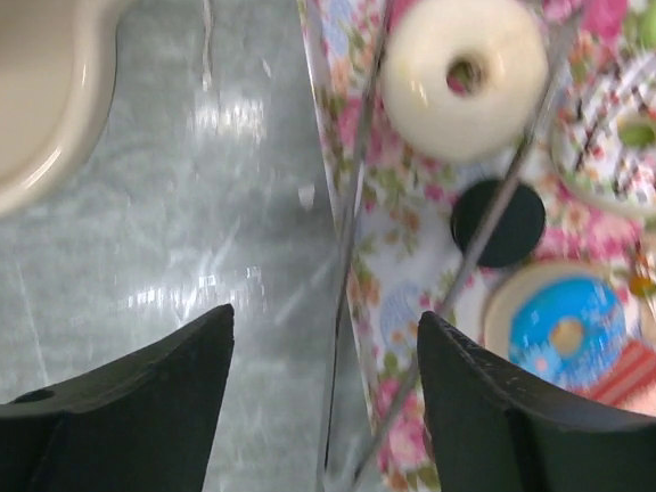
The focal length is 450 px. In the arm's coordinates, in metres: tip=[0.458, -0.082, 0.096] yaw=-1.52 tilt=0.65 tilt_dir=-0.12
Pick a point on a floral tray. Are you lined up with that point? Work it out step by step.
Floral tray: pixel (406, 256)
Going straight down, the gripper lands at: (311, 262)
Gap right in the picture ≈ 0.048 m
Gap up in the picture ≈ 0.003 m
Picture right, in the arm's axes = (cos(yaw), sin(yaw)) = (cos(-1.52), sin(-1.52)) = (0.051, -0.999)
Picture up, in the arm's axes = (-sin(yaw), cos(yaw)) = (0.999, 0.051)
Move = gap right × picture right + gap up × picture up = 0.048 × (0.051, -0.999) + 0.003 × (0.999, 0.051) = (0.005, -0.048) m
Target = tip + move = (0.458, -0.082) + (0.005, -0.048) = (0.463, -0.130) m
Length of the move = √(0.005² + (-0.048)²) = 0.048 m
Lined up (within 0.02 m)? 0.048 ≥ 0.02, so no
